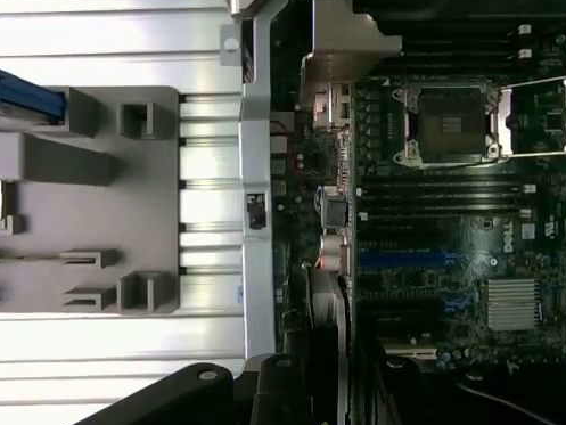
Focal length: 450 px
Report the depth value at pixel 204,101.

around 414 mm

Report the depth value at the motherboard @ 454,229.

around 388 mm

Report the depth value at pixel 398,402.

around 90 mm

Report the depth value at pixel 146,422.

around 85 mm

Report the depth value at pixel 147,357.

around 428 mm

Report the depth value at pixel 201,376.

around 102 mm

